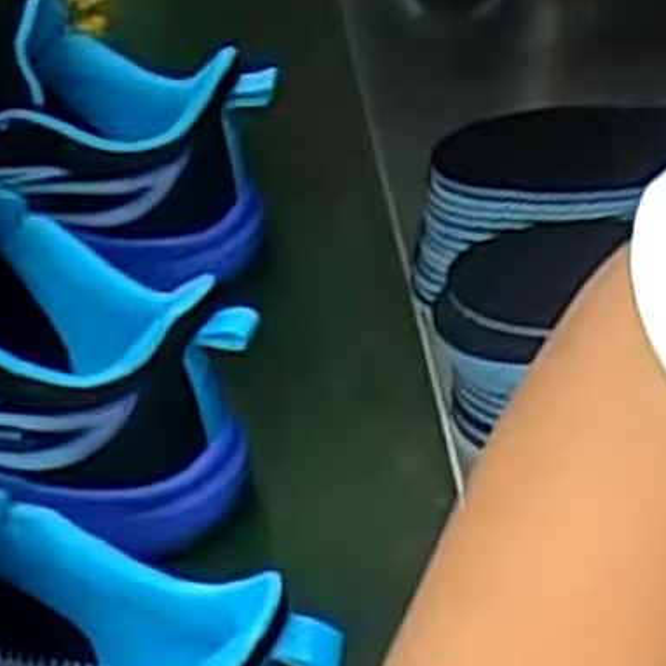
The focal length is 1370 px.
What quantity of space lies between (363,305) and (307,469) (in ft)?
0.438

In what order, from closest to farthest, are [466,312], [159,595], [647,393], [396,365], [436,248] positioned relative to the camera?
[647,393] → [159,595] → [466,312] → [436,248] → [396,365]

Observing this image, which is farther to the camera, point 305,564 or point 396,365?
point 396,365

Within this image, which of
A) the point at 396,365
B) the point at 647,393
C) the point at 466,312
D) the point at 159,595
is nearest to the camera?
the point at 647,393

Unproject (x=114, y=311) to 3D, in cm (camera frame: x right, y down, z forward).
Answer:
(-9.9, -1.0, 61.5)

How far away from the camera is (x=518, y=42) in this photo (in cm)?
138.8

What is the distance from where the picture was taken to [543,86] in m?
1.475

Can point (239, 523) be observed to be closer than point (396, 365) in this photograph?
Yes

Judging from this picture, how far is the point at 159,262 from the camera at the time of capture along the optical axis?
725mm

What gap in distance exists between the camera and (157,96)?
74.0 centimetres

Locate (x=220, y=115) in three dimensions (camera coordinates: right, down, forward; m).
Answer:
(-0.057, -0.109, 0.691)

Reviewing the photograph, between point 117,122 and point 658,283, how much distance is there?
552 mm

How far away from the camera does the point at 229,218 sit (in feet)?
2.388

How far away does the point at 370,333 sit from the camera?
74.0 centimetres

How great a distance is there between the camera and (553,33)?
146.9cm

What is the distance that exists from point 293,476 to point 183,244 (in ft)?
0.477

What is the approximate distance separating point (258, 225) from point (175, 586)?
309 millimetres

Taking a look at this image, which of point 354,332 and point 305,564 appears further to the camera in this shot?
point 354,332

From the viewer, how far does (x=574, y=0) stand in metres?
1.438

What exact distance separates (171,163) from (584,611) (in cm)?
48.9

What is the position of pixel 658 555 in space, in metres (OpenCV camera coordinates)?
(0.056, 0.038, 0.239)

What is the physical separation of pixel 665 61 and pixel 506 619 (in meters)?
1.277

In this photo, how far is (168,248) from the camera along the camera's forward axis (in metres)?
0.721
